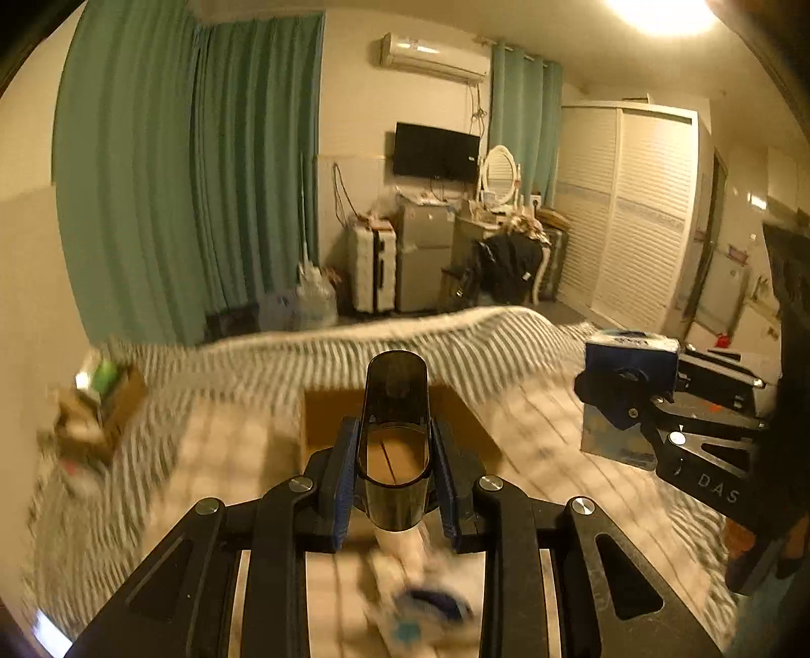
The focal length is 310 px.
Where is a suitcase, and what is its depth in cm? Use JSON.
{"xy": [372, 250], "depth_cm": 196.4}
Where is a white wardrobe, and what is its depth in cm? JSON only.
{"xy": [631, 163], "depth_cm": 161.2}
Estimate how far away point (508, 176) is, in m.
2.308
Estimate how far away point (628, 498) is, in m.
0.276
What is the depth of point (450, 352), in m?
0.638
